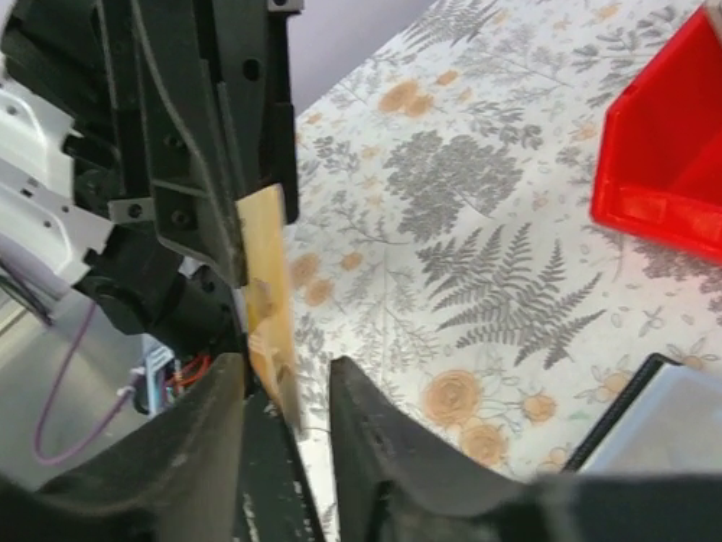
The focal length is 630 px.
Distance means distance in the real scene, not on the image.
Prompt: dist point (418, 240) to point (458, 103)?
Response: 160 mm

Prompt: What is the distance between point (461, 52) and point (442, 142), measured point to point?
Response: 129 mm

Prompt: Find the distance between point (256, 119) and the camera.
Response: 214 mm

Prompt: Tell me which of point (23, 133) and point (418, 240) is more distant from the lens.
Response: Point (418, 240)

